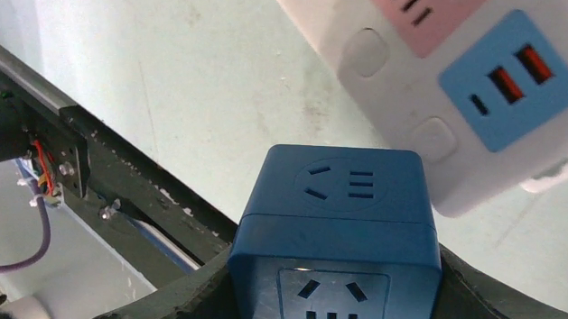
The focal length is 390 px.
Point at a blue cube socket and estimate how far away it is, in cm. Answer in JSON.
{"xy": [335, 258], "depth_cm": 10.6}
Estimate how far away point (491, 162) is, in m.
0.14
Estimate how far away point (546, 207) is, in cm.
16.2
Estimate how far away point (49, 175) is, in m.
0.39
